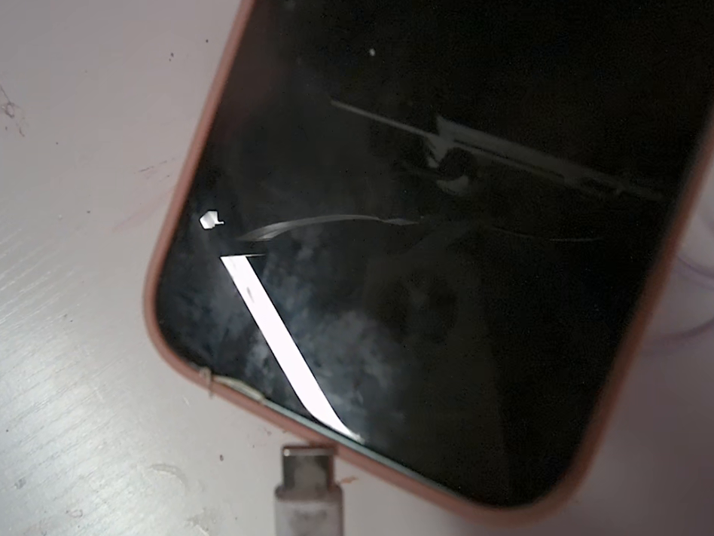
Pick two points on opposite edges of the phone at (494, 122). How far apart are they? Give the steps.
Real span ≈ 7.5 cm
Edges: (237, 20), (692, 201)
Apparent span = sqrt((692 - 237)^2 + (201 - 20)^2) = 490 px
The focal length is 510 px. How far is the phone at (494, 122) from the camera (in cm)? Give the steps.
Depth = focal length * real span / apparent span = 510 * 7.5 / 490 = 7.8 cm
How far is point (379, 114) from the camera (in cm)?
8.0
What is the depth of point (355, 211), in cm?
8.0
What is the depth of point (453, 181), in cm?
7.8
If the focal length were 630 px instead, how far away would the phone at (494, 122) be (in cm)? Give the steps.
Depth = focal length * real span / apparent span = 630 * 7.5 / 490 = 9.6 cm
